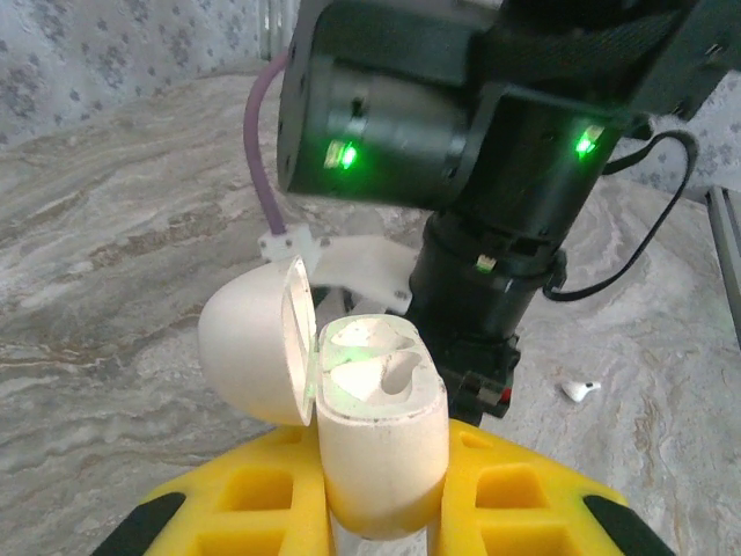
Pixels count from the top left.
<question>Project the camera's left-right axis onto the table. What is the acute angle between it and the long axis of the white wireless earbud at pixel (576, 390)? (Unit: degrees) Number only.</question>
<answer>5</answer>
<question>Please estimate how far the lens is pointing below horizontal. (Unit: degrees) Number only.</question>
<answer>42</answer>
